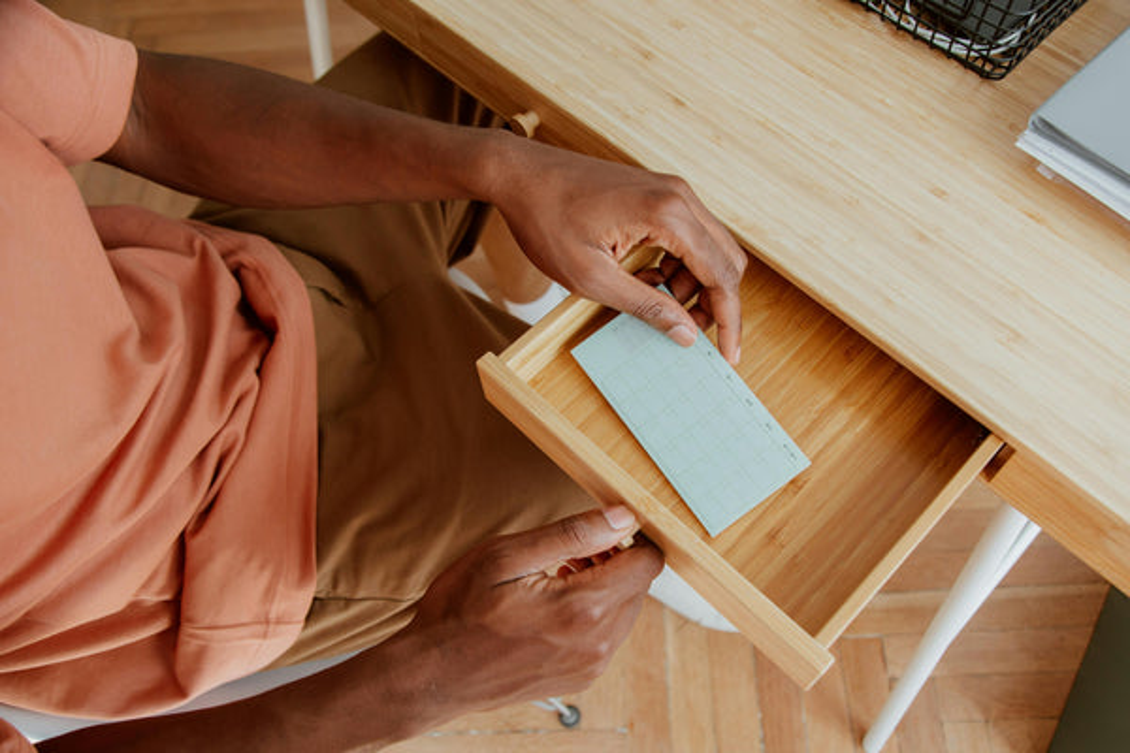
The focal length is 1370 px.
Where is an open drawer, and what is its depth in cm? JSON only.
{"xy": [814, 512], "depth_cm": 87.2}
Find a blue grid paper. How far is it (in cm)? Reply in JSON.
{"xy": [692, 418], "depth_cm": 87.3}
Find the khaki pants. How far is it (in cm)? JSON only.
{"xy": [402, 386], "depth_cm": 99.2}
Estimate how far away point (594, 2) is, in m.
0.969
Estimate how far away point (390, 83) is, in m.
1.093
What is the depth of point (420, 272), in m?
1.037
